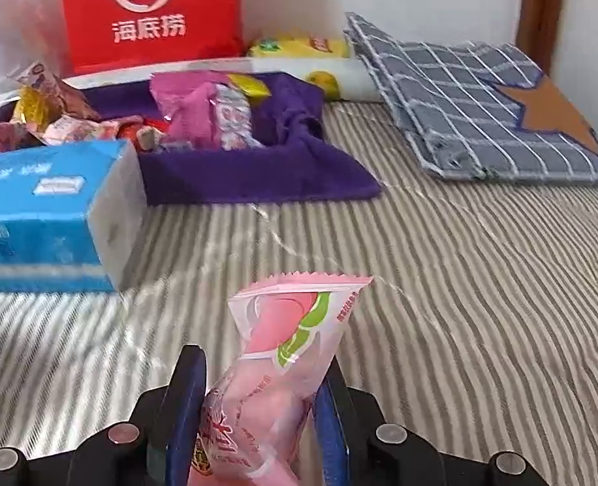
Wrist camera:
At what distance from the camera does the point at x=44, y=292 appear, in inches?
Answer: 7.5 inches
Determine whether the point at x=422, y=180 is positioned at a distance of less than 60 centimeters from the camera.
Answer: yes
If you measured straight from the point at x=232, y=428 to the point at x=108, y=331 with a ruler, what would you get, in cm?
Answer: 11.5 centimeters
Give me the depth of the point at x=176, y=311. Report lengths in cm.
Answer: 19.2 centimeters
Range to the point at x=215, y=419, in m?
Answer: 0.093 meters
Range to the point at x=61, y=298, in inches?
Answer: 7.5 inches
